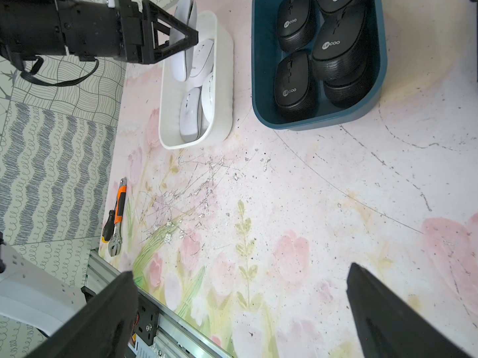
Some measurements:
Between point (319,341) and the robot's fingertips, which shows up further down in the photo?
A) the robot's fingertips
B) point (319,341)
B)
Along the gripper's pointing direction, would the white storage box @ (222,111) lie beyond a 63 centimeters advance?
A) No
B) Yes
A)
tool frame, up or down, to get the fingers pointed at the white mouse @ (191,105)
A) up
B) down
B)
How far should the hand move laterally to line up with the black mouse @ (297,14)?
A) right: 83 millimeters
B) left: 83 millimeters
A)
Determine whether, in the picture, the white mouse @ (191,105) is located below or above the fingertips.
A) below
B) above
B)
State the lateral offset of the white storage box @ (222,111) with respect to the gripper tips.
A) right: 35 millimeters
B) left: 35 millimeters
B)
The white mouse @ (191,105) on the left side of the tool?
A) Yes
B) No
A)
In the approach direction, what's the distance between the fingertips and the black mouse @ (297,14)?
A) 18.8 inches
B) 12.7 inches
B)
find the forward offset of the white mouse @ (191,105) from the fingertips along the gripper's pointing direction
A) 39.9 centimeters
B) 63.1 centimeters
A)
